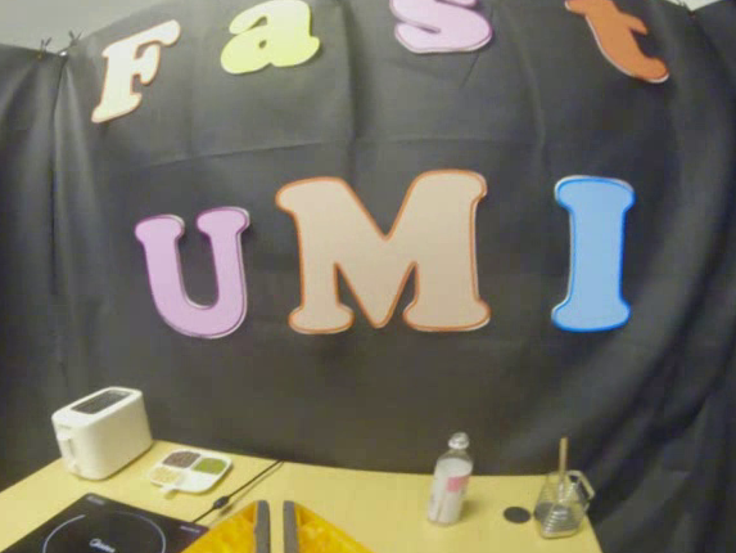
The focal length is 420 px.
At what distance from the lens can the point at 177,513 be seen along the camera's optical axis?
540mm

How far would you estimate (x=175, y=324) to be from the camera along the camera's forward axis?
783 millimetres

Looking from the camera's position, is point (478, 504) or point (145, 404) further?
point (145, 404)

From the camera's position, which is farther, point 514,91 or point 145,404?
point 145,404

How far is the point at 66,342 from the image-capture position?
2.754 ft

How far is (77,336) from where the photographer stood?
0.839 metres

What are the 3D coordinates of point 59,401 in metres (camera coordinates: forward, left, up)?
(0.805, 0.794, -0.353)

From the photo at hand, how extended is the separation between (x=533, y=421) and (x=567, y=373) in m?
0.122

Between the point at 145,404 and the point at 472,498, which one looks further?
the point at 145,404

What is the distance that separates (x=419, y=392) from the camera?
746 millimetres

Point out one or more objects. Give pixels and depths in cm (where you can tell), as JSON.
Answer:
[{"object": "small glass", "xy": [559, 500]}, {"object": "toaster", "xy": [103, 430], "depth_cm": 62.7}, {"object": "bottle", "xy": [448, 480], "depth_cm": 57.9}]

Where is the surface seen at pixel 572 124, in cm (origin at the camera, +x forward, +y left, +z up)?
(67.4, -40.4, 33.7)

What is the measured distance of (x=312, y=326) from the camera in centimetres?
77.0

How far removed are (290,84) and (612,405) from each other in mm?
955

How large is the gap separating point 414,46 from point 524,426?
33.97 inches

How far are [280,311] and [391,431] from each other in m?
0.345

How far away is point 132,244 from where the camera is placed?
808 millimetres

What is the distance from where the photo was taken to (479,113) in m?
0.705
